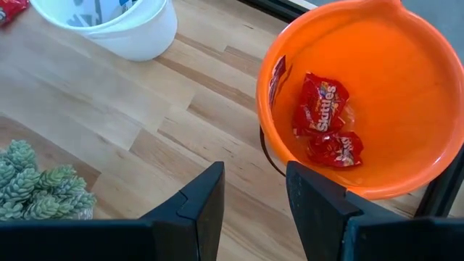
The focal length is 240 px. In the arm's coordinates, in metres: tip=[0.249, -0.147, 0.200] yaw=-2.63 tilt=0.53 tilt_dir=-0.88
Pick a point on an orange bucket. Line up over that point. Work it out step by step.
Orange bucket: pixel (362, 109)
Going straight down, the gripper lands at: (261, 169)
Gap right in the picture ≈ 0.129 m
Gap up in the picture ≈ 0.077 m
Picture right, in the arm's axes = (cos(yaw), sin(yaw)) = (cos(-2.63), sin(-2.63)) = (-0.872, -0.490)
Picture up, in the arm's axes = (-sin(yaw), cos(yaw)) = (0.490, -0.872)
Move = gap right × picture right + gap up × picture up = 0.129 × (-0.872, -0.490) + 0.077 × (0.490, -0.872) = (-0.075, -0.130) m
Target = tip + move = (0.249, -0.147) + (-0.075, -0.130) = (0.174, -0.277) m
Length of the move = √((-0.075)² + (-0.130)²) = 0.150 m
Lined up before the move (within 0.02 m)? 0.150 ≥ 0.02, so no
